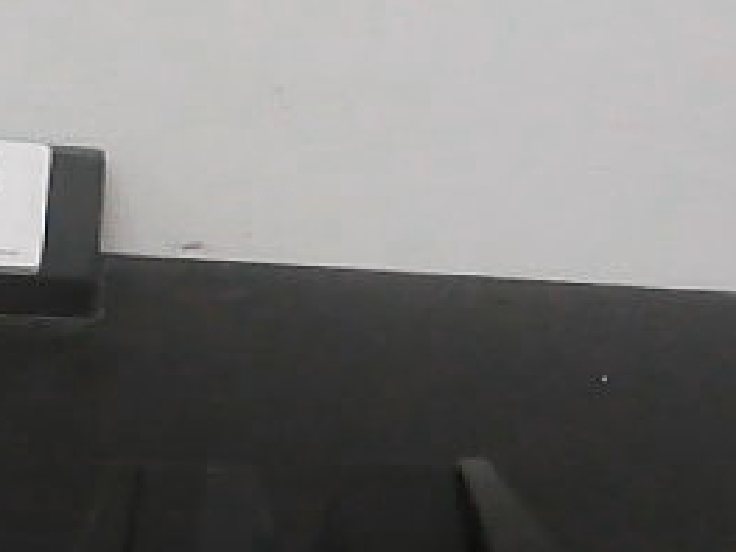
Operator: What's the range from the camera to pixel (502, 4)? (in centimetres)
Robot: 81.0
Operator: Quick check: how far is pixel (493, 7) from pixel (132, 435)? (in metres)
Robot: 0.336
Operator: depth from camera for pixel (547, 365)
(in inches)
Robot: 30.8
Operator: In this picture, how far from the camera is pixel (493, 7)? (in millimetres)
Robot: 810
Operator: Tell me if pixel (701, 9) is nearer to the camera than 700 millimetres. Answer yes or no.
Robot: no
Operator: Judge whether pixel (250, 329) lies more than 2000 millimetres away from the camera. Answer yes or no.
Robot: no
